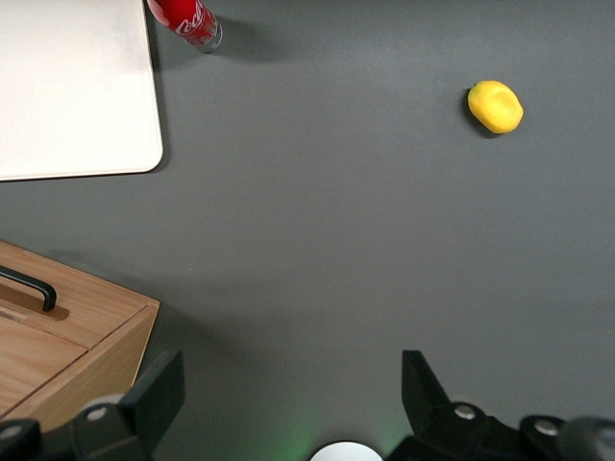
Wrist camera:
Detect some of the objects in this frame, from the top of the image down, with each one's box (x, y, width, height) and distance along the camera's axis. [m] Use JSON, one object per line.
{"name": "red soda can", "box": [147, 0, 75, 53], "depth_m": 0.430}
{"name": "white rectangular board", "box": [0, 0, 162, 181], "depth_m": 0.539}
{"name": "yellow lemon", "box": [468, 81, 56, 52], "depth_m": 0.489}
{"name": "wooden drawer box", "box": [0, 242, 160, 188], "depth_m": 0.435}

